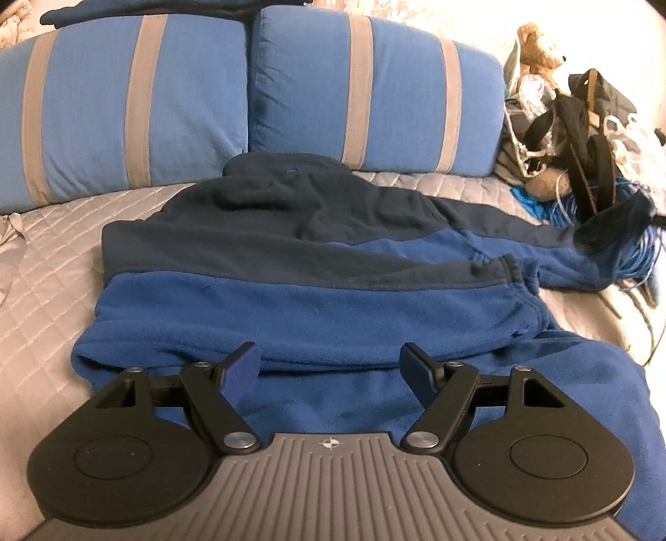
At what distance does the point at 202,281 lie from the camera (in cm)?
25.5

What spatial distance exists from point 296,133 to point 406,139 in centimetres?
21.2

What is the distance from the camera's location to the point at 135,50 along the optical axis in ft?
1.010

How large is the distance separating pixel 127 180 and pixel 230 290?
34.0cm

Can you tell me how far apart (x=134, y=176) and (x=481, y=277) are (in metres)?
0.523

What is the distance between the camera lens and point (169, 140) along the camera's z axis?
0.402 metres

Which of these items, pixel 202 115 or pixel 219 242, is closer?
pixel 219 242

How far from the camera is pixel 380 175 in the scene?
57.1 cm

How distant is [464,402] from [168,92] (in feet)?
1.707

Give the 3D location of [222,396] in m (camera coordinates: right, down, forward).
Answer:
(-0.030, 0.032, 0.077)

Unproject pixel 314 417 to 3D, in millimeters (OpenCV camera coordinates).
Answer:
(-11, 88, 187)

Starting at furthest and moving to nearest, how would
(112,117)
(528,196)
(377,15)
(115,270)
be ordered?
(528,196), (377,15), (112,117), (115,270)

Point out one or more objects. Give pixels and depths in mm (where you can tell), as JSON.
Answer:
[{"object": "quilted bed", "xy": [50, 250]}, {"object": "two-tone fleece jacket", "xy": [312, 300], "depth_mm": 282}]

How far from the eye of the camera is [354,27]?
0.421 metres

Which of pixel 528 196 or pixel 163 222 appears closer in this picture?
pixel 163 222

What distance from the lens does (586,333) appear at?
336 mm

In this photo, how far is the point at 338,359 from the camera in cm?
21.8

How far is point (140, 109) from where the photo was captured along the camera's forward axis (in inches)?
14.01
